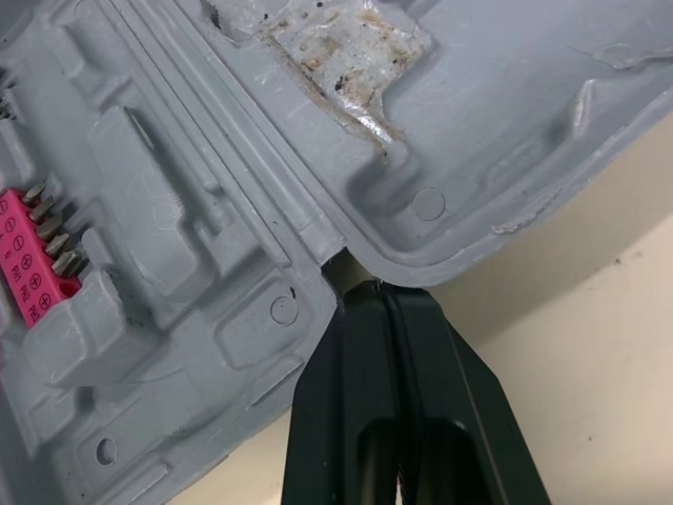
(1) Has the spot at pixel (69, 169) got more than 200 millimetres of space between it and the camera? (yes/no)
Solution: No
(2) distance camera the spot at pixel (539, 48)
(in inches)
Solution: 3.9 inches
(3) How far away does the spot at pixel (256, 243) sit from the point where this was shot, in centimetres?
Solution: 10.8 centimetres
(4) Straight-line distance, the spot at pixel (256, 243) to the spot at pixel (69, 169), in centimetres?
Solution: 8.4 centimetres
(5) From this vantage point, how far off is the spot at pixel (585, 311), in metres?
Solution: 0.097 metres
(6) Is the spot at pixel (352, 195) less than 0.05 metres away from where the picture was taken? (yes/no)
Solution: No
